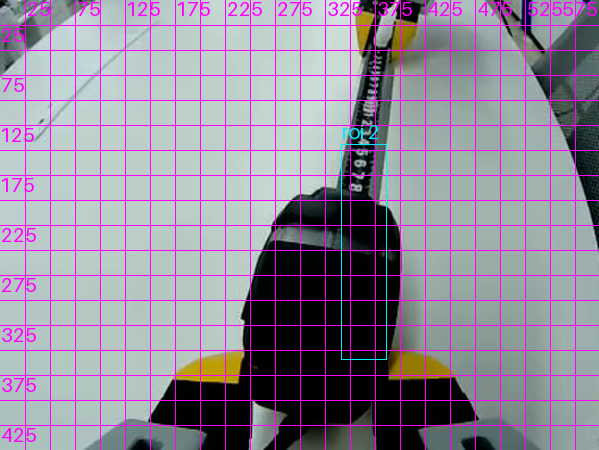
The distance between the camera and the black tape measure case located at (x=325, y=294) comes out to 0.08 m.
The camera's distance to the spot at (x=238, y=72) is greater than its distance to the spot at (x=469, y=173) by 0.09 m.
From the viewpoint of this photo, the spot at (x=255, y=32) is 0.34 m away.
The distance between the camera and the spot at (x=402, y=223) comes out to 0.19 m.
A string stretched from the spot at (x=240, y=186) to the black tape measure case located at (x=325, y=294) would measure 0.15 m.
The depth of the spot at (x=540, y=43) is 1.71 m.
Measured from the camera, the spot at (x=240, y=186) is 0.21 m away.
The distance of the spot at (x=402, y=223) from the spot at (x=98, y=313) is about 0.21 m.
